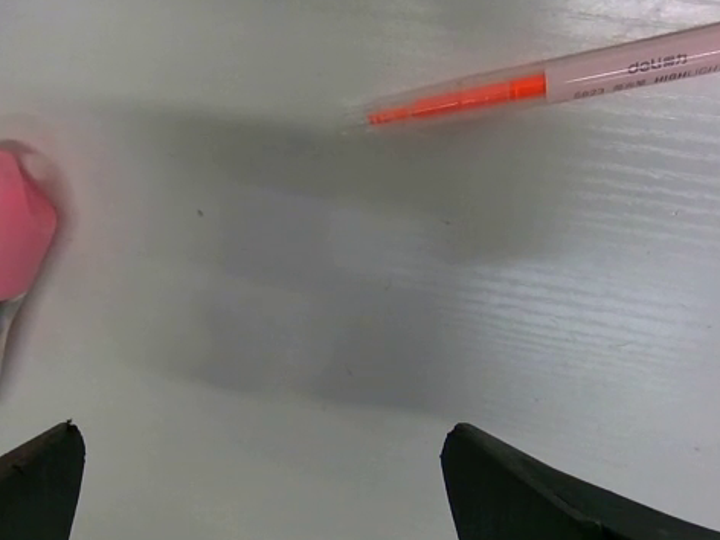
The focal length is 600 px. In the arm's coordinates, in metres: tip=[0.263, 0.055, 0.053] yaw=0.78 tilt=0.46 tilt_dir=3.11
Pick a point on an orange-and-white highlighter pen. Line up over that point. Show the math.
Orange-and-white highlighter pen: at (711, 49)
Spot straight below the gripper: (329, 312)
Error right in the image ≈ 0.087 m
Error up in the image ≈ 0.084 m
Image right, in the arm's axes = (cos(yaw), sin(yaw)) = (cos(0.78), sin(0.78)) = (0.711, 0.703)
Image up, in the arm's axes = (-sin(yaw), cos(yaw)) = (-0.703, 0.711)
Move = error right × image right + error up × image up = 0.087 × (0.711, 0.703) + 0.084 × (-0.703, 0.711) = (0.003, 0.121) m
Goal = tip + move = (0.263, 0.055) + (0.003, 0.121) = (0.266, 0.176) m
Distance to move = √(0.003² + 0.121²) = 0.121 m
Already lined up (within 0.02 m)? 0.121 ≥ 0.02, so no
